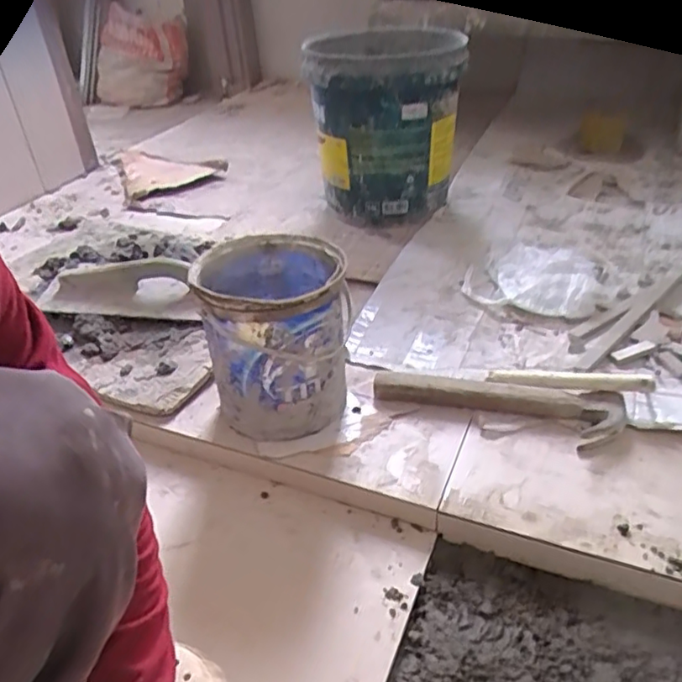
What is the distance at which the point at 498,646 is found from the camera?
0.56 metres

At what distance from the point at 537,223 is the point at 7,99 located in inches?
47.27

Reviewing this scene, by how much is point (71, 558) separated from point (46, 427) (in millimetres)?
53

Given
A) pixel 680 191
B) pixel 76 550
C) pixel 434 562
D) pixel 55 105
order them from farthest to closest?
1. pixel 55 105
2. pixel 680 191
3. pixel 434 562
4. pixel 76 550

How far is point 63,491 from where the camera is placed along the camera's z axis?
0.23 metres

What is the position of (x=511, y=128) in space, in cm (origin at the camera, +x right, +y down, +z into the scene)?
(41.4, -51.7, 147.3)

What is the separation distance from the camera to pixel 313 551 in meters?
0.65

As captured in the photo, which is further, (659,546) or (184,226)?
(184,226)

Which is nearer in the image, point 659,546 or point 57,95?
point 659,546

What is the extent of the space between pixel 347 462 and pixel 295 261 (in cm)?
27.4

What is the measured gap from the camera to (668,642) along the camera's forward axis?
0.55 m

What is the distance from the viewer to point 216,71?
2.14 metres

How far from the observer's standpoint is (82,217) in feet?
4.34

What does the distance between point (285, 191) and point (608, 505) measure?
0.93 m

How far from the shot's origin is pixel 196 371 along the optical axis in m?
0.84

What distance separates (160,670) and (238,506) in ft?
0.95

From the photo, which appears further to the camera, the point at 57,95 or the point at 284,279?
the point at 57,95

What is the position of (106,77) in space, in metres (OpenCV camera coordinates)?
(-0.854, -0.958, 2.199)

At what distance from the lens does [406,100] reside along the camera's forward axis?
101.3 centimetres

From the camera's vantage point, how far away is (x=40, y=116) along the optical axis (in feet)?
4.72

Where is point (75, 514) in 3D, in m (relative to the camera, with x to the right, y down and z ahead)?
(-0.105, 0.068, 0.238)

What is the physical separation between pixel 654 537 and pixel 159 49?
2.21m

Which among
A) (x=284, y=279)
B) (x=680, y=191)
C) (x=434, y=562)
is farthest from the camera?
(x=680, y=191)
